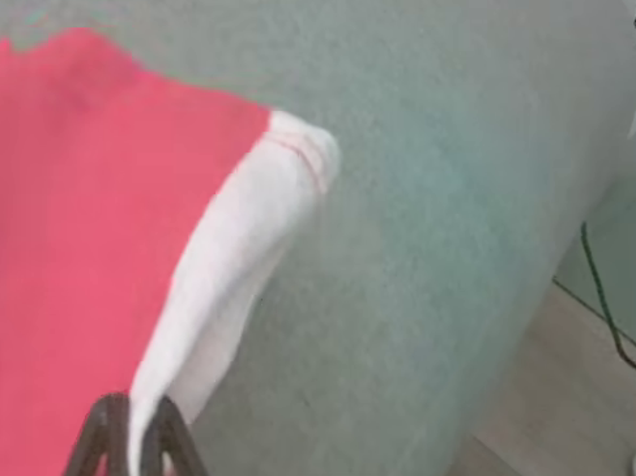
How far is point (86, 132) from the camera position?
0.146 m

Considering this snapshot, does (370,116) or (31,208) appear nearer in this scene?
(31,208)

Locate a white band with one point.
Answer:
(256, 213)

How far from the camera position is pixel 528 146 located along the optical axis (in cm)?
32.6

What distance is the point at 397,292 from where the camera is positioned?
0.224 metres

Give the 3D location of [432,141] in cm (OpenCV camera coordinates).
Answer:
(4.2, -3.6, 28.4)

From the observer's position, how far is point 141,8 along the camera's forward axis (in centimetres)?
22.9

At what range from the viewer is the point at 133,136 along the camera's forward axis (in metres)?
0.147

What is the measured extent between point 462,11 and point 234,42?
164mm

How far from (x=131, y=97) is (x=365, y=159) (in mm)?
113

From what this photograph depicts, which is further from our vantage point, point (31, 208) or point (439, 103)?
point (439, 103)

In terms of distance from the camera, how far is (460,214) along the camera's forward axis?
0.268 meters

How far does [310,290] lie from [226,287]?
8.4 cm

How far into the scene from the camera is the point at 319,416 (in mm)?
177

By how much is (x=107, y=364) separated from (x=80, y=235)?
0.031 m

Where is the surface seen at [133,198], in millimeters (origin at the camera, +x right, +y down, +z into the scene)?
(-39, -9, 136)

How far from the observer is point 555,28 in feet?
1.380

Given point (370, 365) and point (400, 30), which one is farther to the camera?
point (400, 30)
